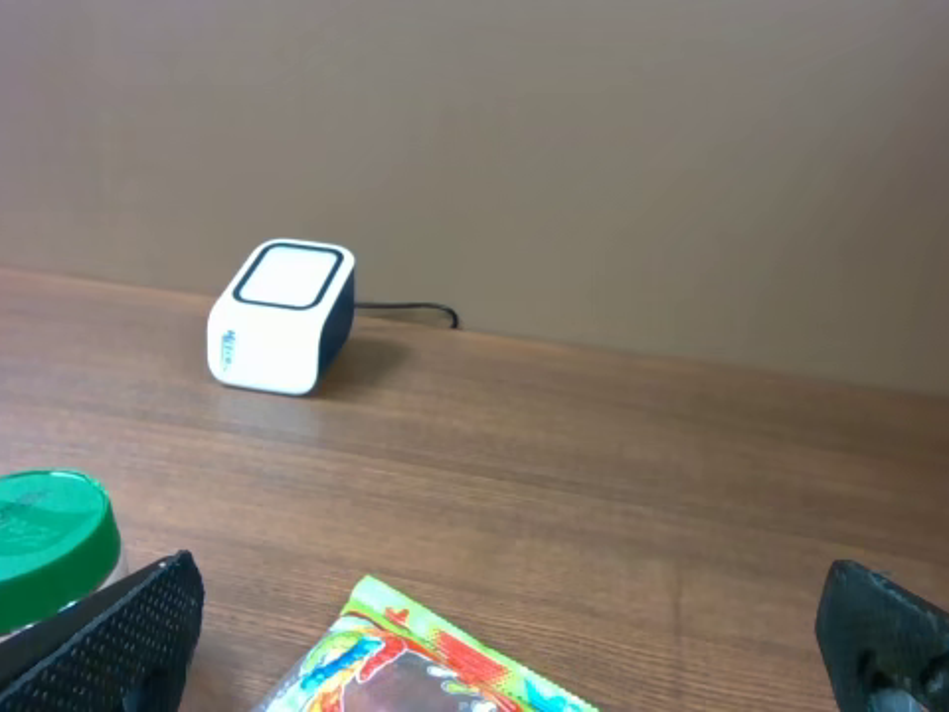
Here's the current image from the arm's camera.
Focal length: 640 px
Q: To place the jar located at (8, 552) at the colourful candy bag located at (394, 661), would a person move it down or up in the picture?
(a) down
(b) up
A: (a) down
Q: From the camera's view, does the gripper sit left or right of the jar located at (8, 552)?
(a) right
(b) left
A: (a) right
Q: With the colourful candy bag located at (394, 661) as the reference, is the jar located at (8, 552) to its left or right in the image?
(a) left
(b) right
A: (a) left
